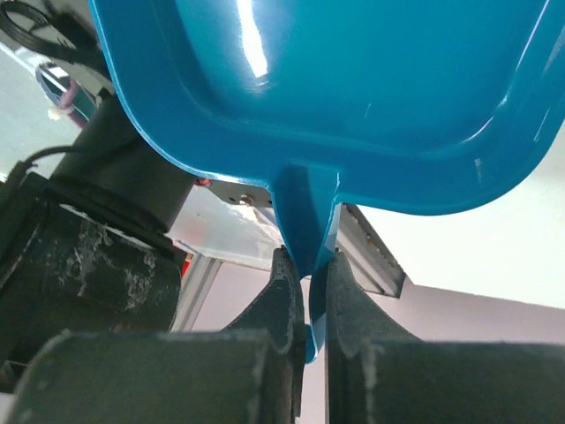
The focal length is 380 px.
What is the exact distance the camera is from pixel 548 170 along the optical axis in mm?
158

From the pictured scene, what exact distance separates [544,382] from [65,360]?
1.57 inches

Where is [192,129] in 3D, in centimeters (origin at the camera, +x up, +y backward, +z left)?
(2.6, -12.5, 2.8)

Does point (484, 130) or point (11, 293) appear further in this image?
point (11, 293)

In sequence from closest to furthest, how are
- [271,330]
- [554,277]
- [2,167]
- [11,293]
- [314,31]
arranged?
[271,330] → [314,31] → [11,293] → [554,277] → [2,167]

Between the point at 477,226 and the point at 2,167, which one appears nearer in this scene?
the point at 477,226

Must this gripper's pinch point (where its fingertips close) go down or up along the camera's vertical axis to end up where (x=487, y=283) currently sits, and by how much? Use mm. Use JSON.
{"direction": "down", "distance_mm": 42}

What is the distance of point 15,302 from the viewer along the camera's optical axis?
0.14m

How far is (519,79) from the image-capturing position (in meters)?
0.10

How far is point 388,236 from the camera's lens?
28.7 cm

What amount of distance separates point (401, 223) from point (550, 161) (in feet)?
0.38

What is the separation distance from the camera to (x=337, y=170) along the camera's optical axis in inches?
4.48

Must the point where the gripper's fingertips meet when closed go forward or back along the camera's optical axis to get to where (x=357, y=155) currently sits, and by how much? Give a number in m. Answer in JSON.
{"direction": "back", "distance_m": 0.030}

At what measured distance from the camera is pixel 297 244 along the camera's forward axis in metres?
0.12

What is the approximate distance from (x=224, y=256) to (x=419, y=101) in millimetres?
488

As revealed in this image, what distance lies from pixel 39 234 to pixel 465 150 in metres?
0.15

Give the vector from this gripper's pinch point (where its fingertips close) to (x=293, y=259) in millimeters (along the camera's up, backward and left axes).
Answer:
(2, 26, 10)

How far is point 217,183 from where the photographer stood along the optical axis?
30.4cm

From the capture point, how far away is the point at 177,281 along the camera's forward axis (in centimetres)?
18.8

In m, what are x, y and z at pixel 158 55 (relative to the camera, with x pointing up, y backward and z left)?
(0.047, -0.119, 0.037)

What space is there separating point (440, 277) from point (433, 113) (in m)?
0.26

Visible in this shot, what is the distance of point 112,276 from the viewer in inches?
6.46

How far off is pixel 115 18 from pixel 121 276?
0.334ft

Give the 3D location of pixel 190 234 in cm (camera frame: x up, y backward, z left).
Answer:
(-3.0, -52.5, 12.2)

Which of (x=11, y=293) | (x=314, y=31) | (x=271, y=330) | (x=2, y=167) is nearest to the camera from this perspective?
(x=271, y=330)

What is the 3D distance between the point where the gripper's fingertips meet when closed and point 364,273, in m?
0.26

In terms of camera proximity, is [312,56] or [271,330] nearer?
[271,330]
